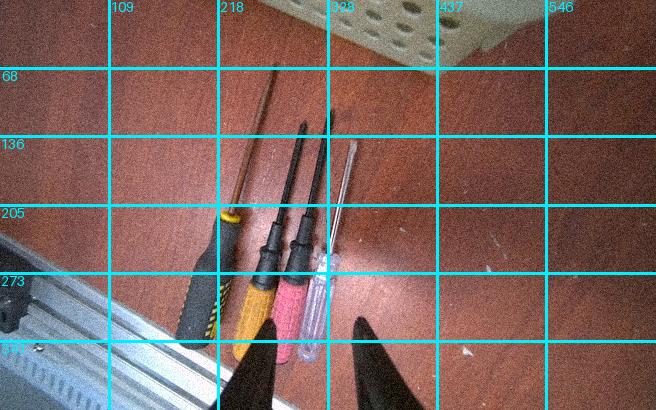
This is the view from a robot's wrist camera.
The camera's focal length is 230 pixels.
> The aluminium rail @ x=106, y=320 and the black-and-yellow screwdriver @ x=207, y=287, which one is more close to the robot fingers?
The black-and-yellow screwdriver.
